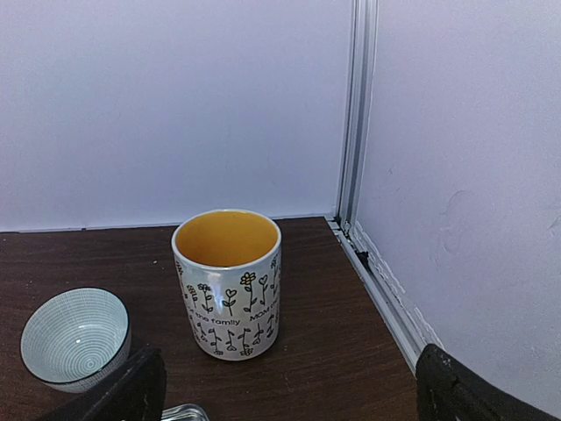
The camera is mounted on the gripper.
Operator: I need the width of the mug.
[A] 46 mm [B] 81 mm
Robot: [B]
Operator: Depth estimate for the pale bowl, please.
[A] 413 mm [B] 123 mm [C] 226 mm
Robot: [C]
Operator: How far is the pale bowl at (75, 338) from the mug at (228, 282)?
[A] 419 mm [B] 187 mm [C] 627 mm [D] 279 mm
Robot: [B]
